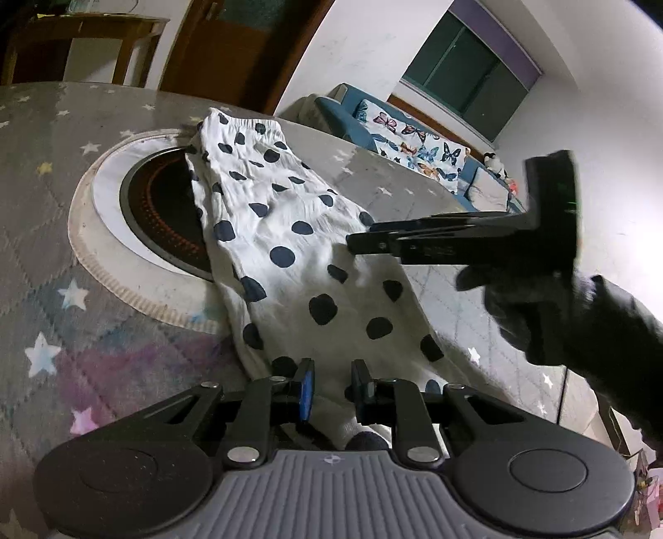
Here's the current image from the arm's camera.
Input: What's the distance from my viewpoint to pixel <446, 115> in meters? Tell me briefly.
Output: The depth of pixel <446, 115> is 2.72 meters.
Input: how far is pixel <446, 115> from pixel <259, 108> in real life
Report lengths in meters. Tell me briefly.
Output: The 3D distance between pixel <259, 108> and pixel <446, 115> comes to 1.94 meters.
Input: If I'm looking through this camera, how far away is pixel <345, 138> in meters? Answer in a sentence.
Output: The distance between the camera and pixel <345, 138> comes out to 1.43 meters.
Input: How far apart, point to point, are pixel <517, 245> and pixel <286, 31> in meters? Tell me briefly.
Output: Straight-line distance, pixel <517, 245> to pixel <286, 31>: 2.46 meters.
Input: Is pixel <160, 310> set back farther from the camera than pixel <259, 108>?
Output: No
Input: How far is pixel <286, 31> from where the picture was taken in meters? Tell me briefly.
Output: The z-distance from the camera to pixel <286, 31> is 1.68 meters.
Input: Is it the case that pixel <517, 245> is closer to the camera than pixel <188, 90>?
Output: Yes
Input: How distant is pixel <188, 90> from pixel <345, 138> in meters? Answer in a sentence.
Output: Measured point to point, pixel <345, 138> and pixel <188, 90> are 1.45 meters apart.
